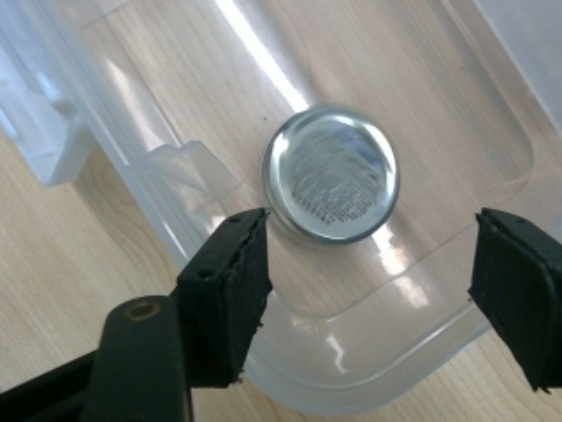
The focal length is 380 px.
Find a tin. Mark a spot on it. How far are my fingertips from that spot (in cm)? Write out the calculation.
Where the fingertips would meet: at (370, 233), depth ~ 11.2 cm
Tin: at (334, 176), depth ~ 20.1 cm
Forward = object depth - fingertip depth = 20.1 - 11.2 = 8.9 cm
Right of the fingertips ~ -1.2 cm
Down from the fingertips ~ -2.4 cm
Total distance = sqrt(forward**2 + right**2 + down**2) = sqrt(8.9**2 + (-1.2)**2 + (-2.4)**2) = 9.3 cm
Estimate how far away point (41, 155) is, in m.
0.151
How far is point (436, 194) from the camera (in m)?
0.223
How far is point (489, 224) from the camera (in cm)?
9.4
